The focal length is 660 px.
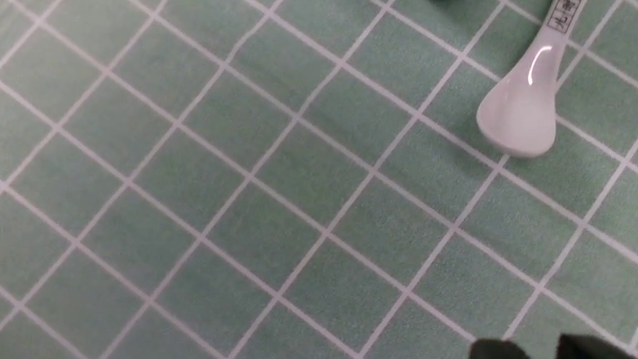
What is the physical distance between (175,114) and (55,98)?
0.064 metres

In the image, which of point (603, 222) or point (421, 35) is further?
point (421, 35)

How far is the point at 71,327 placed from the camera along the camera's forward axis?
1.015 ft

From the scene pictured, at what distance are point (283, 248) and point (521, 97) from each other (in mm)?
138

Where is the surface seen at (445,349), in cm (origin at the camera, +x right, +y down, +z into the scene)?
(5.9, 7.9, 30.8)

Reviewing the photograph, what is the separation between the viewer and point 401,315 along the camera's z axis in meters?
0.313

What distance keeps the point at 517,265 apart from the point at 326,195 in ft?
0.319

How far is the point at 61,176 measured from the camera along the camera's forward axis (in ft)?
1.089

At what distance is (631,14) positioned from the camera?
1.184ft

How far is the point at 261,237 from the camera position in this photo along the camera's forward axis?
323 millimetres

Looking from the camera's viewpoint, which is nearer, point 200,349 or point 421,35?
point 200,349

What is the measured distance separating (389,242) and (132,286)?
12.6 cm

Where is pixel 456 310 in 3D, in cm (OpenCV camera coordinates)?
(6.5, 6.2, 31.4)

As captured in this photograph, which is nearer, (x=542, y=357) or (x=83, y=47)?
(x=542, y=357)

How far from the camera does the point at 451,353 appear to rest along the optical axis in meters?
0.308

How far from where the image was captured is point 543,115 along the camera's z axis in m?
0.327

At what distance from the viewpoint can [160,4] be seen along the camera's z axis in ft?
1.183

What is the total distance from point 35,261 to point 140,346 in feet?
0.223

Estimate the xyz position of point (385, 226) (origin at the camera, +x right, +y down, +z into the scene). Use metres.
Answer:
(0.032, 0.023, 0.326)

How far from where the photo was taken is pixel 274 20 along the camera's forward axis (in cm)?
35.8

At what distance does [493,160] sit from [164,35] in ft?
0.600

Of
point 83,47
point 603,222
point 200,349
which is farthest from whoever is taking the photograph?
point 83,47

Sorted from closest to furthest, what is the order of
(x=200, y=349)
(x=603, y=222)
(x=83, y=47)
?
(x=200, y=349) → (x=603, y=222) → (x=83, y=47)
